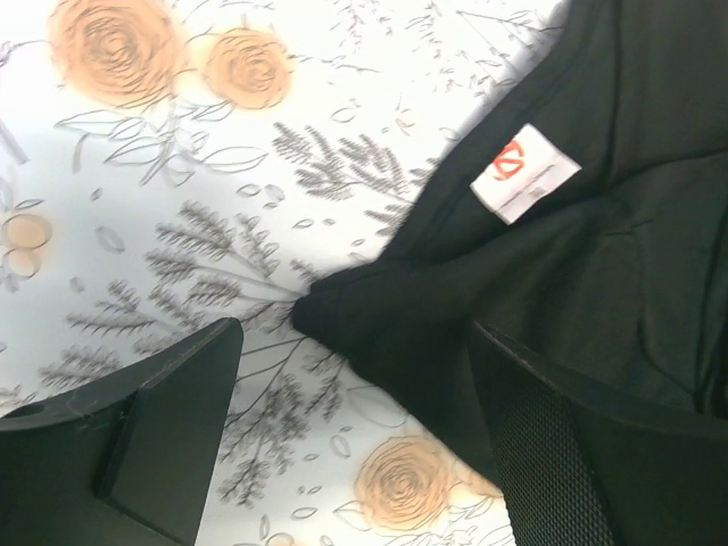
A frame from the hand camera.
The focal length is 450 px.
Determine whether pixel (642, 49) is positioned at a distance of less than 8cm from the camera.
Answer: nope
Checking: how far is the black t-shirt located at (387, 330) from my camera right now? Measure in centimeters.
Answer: 16.1
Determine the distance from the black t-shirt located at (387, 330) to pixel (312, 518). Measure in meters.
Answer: 0.075
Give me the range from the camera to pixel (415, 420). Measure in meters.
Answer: 0.170
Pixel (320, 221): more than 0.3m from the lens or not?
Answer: nope
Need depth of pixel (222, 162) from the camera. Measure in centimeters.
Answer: 14.8
